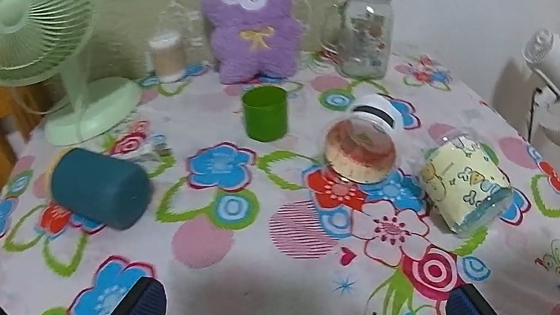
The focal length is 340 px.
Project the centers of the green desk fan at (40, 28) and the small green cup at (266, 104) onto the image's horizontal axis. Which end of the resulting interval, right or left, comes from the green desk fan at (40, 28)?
left
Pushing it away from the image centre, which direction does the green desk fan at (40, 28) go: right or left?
left
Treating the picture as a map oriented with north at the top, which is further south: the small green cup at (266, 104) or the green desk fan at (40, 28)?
the small green cup
